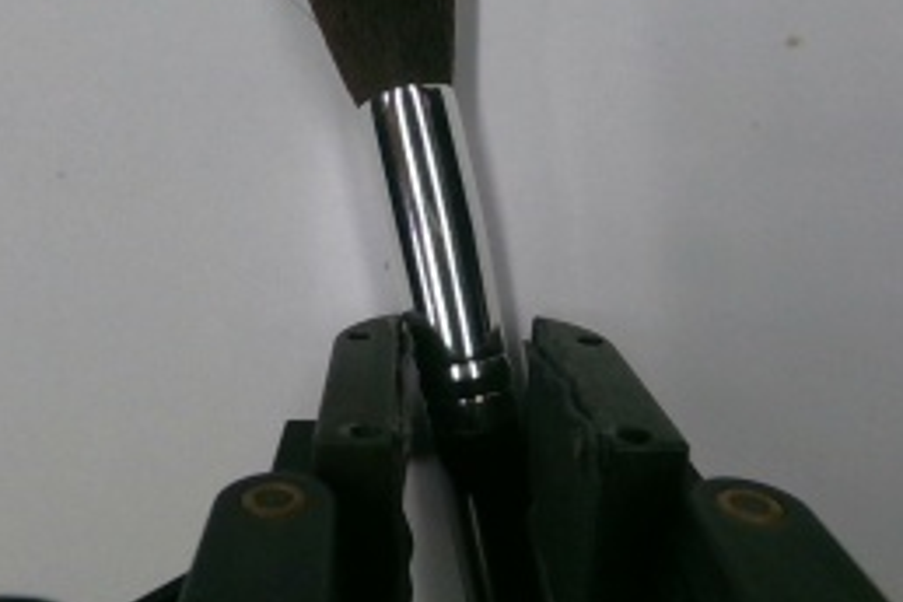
the shiny metal ferrule near (414, 110) maximum length ... 1.5 inches.
viewer distance to the shiny metal ferrule near (414, 110) ... 3.6 inches.
